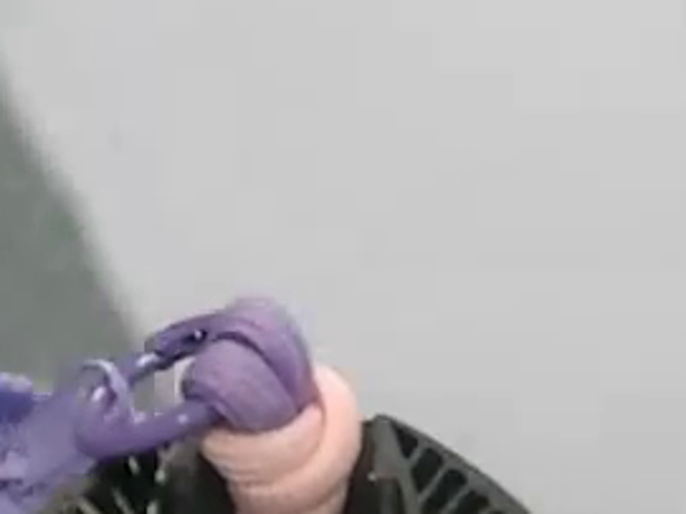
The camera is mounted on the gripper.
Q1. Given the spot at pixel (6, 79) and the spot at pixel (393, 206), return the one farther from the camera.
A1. the spot at pixel (6, 79)

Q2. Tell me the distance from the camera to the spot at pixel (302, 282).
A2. about 19.2 in

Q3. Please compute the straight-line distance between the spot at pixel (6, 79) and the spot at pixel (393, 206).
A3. about 8.7 in

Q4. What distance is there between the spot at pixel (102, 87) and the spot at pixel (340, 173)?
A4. about 5.2 in

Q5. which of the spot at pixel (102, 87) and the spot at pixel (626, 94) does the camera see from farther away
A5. the spot at pixel (102, 87)

